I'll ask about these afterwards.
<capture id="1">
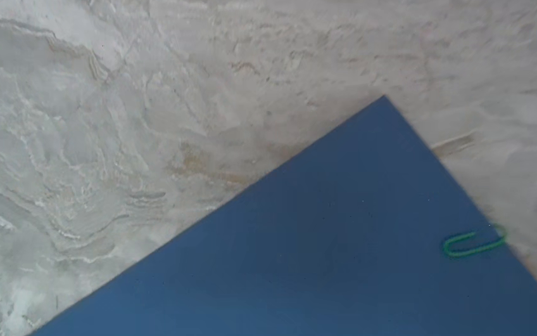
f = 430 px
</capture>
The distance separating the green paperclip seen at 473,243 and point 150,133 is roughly 141mm.
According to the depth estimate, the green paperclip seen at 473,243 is 176mm from the camera.
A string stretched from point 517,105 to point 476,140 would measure 21mm.
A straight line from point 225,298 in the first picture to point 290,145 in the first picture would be 67mm long.
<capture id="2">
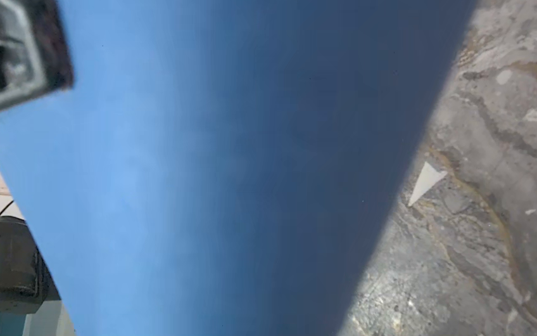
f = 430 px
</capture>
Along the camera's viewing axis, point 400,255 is 201mm out.
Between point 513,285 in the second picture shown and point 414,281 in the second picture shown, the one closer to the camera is point 513,285 in the second picture shown.
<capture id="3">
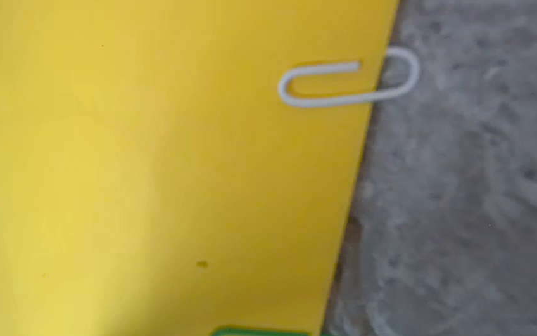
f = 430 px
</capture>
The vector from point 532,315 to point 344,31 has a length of 51mm.
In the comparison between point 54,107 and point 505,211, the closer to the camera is point 505,211.
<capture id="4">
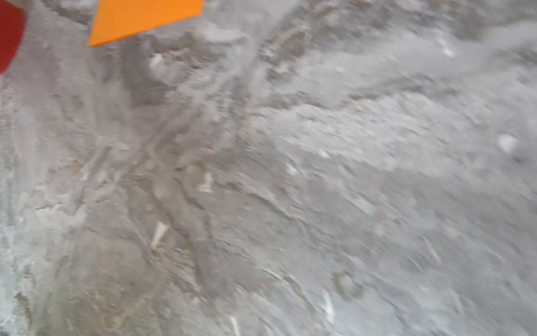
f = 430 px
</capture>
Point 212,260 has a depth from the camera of 256mm.
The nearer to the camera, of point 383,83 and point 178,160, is point 383,83.
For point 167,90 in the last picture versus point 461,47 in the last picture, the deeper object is point 167,90 in the last picture.
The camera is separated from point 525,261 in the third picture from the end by 166mm.
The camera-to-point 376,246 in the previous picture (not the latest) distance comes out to 82mm.
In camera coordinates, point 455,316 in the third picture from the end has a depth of 181mm.
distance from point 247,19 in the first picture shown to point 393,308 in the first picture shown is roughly 137mm
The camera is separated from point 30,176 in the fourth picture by 404mm.
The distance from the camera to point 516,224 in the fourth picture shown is 183mm.
